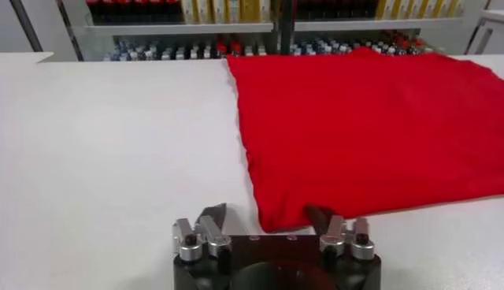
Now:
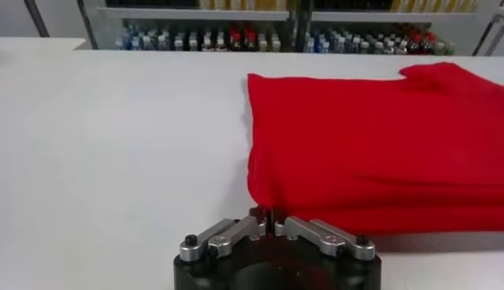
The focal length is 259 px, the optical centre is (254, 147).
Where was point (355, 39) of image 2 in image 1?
[342, 48]
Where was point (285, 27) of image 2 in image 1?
[272, 39]
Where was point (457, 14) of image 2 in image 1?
[443, 19]
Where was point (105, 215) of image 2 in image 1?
[5, 224]
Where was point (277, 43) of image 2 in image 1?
[263, 54]
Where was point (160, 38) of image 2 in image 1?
[147, 53]
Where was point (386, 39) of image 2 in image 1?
[373, 47]
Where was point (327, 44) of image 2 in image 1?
[313, 53]
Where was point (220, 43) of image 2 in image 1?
[206, 57]
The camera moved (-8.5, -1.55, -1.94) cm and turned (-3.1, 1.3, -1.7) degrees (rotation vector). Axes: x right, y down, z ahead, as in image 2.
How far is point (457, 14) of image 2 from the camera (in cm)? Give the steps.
Match in image 1: (443, 19)
Lens distortion: small
Corrected for the turn = (443, 19) rotated by (3.1, -1.3, 1.7) degrees = (443, 9)
Shift in x = 443 − 457 = -14 px
Pixels from centre = 443 − 254 = 189 px
Depth = (focal length × move right − pixels from centre × move ahead) ÷ shift = (259 × (-8.5) − 189 × (-1.94)) ÷ (-14) = (-2201.5 − (-366.66)) ÷ (-14) = -1834.84 ÷ (-14) = 131.1 cm
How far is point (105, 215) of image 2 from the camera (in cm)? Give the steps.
Match in image 1: (5, 224)
Lens distortion: small
Corrected for the turn = (5, 224) rotated by (3.1, -1.3, 1.7) degrees = (-5, 203)
Shift in x = -5 − 105 = -110 px
Pixels from centre = -5 − 254 = -259 px
Depth = (focal length × move right − pixels from centre × move ahead) ÷ shift = (259 × (-8.5) − (-259) × (-1.94)) ÷ (-110) = (-2201.5 − 502.46) ÷ (-110) = -2703.96 ÷ (-110) = 24.6 cm
